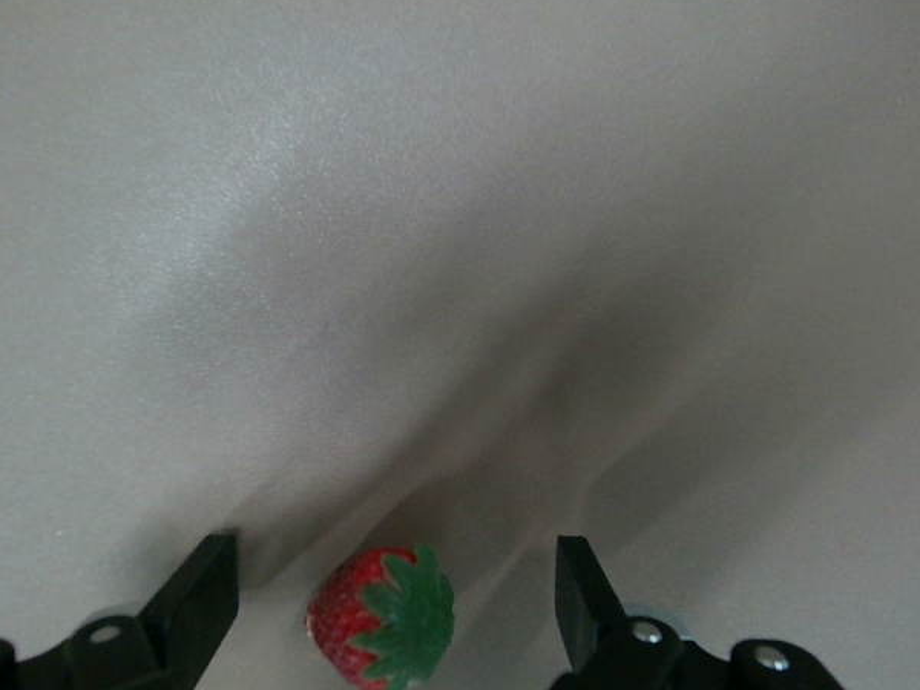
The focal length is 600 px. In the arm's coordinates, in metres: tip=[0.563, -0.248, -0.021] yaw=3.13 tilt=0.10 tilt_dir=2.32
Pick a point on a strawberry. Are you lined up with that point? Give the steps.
Strawberry: at (379, 617)
Going straight down, the gripper lands at: (396, 553)
Offset right in the image ≈ -0.004 m
Offset up in the image ≈ 0.003 m
Image right, in the arm's axes = (cos(yaw), sin(yaw)) = (cos(3.13), sin(3.13)) = (-1.000, 0.012)
Image up, in the arm's axes = (-sin(yaw), cos(yaw)) = (-0.012, -1.000)
Move = offset right · image right + offset up · image up = -0.004 · (-1.000, 0.012) + 0.003 · (-0.012, -1.000) = (0.004, -0.003) m
New position = tip + move = (0.563, -0.248) + (0.004, -0.003) = (0.567, -0.251) m
Length of the move = √(0.004² + (-0.003)²) = 0.005 m
Lined up (within 0.02 m)? 0.005 < 0.02, so yes
